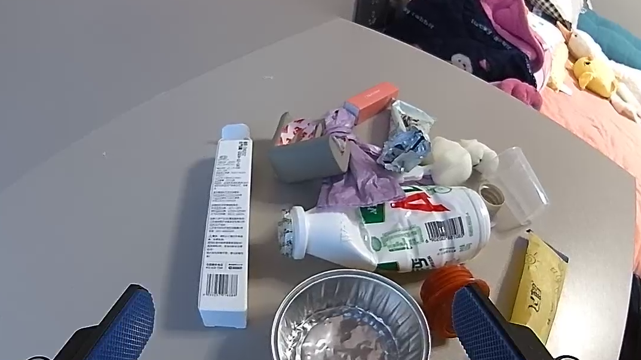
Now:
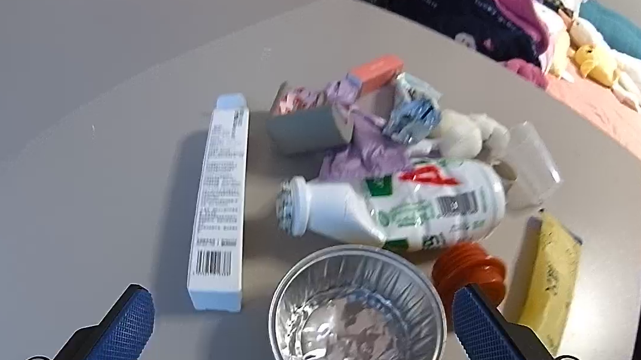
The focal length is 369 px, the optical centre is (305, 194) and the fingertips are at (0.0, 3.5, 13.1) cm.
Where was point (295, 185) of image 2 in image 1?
[295, 214]
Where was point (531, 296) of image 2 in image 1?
[515, 313]
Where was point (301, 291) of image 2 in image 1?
[301, 309]
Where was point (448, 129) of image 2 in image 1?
[439, 156]
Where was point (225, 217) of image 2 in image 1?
[231, 243]
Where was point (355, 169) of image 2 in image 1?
[350, 198]
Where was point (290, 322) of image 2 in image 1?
[291, 337]
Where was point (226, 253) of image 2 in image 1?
[233, 276]
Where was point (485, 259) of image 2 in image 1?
[470, 280]
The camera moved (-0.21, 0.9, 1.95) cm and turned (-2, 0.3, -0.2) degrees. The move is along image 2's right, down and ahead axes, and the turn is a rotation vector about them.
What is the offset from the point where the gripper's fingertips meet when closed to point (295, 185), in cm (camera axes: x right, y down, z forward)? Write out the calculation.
Same point in image 1: (295, 214)
Lens distortion: small
Without the rotation = (295, 214) rotated by (2, -0.3, 0.2) degrees = (293, 201)
Shift in y = 201 − 185 = 16 px
Pixels from centre = 201 − 194 = 7 px
Depth = (focal length × move down − pixels from centre × move ahead) ÷ shift = (369 × 0.9 − 7 × 1.95) ÷ 16 = (332.1 − 13.65) ÷ 16 = 318.45 ÷ 16 = 19.9 cm
Right of the camera = (x − centre x) × depth ÷ focal length = (295 − 305) × 19.9 ÷ 369 = -0.5 cm
Down from the camera = (y − centre y) × depth ÷ focal length = (185 − 194) × 19.9 ÷ 369 = -0.5 cm
Offset = (right, down, depth) − fingertips = (-0.5, -0.5, 19.9) − (0.0, 3.5, 13.1) = (-0.5, -4.0, 6.8) cm
Is that point where the fingertips would close? no
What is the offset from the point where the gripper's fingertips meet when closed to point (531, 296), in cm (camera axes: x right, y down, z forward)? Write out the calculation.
Same point in image 1: (515, 313)
Lens distortion: too large to triangulate
Depth ≈ 18.5 cm
Right of the camera ≈ 13.6 cm
Down from the camera ≈ 6.1 cm
Offset = (right, down, depth) − fingertips = (13.6, 6.1, 18.5) − (0.0, 3.5, 13.1) = (13.6, 2.6, 5.4) cm
Is that point where the fingertips would close? no
